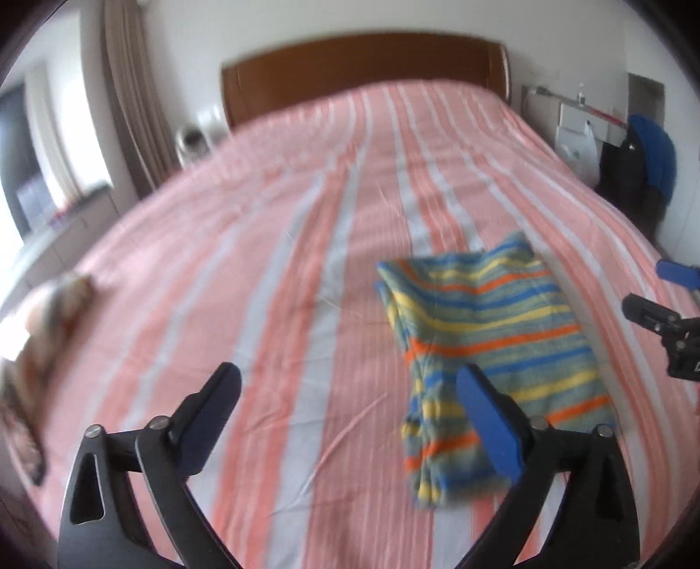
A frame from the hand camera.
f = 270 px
How much further from the camera does the pink striped bed at (306, 219) appear to be than the folded knit garment at (490, 333) in inches?
I'd say 8.7 inches.
Estimate depth: pixel (351, 264). [inches]
Pixel (351, 264) sits about 12.7 inches away.
i need the depth for pixel (235, 140)
[inches]
Looks like 48.7 inches.
